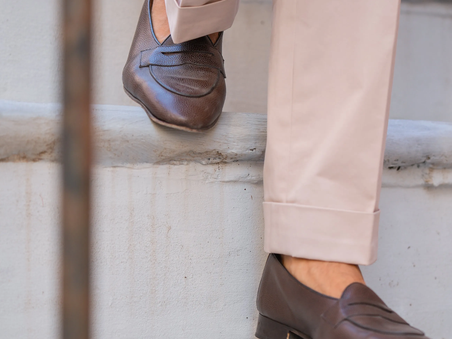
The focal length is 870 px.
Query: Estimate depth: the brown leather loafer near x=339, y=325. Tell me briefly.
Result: It's 42.9 inches away.
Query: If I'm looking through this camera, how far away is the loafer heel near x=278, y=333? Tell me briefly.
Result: Somewhere near 45.9 inches.
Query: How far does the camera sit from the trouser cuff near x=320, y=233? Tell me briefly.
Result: It's 45.1 inches away.
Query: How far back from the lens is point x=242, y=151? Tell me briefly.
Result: It's roughly 49.4 inches from the lens.
